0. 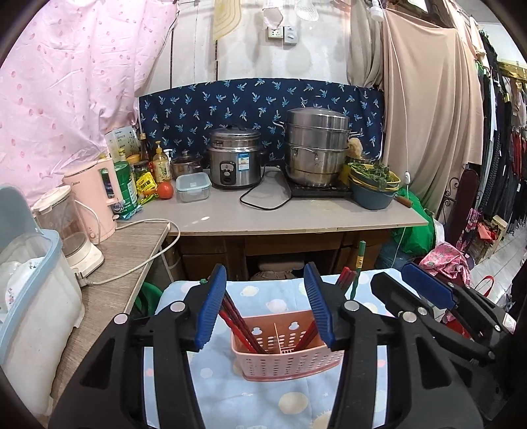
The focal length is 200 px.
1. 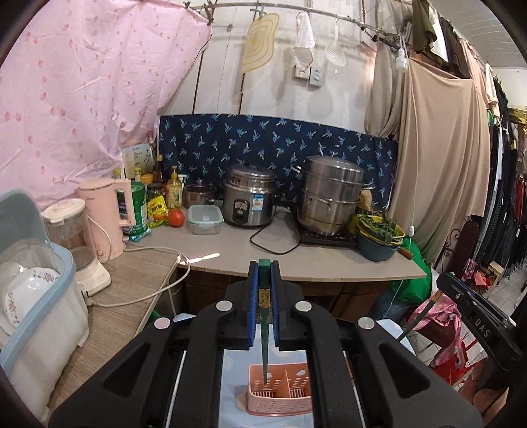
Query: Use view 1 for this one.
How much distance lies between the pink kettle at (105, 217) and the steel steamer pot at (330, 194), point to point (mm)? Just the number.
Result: 809
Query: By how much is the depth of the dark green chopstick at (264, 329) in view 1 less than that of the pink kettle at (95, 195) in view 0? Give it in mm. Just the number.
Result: 336
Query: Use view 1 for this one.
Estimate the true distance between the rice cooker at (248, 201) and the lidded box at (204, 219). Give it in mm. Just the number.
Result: 202
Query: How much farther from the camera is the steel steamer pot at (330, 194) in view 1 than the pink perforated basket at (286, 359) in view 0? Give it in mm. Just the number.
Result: 562
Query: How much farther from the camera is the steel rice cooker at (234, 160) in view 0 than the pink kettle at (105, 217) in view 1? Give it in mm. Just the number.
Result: 357
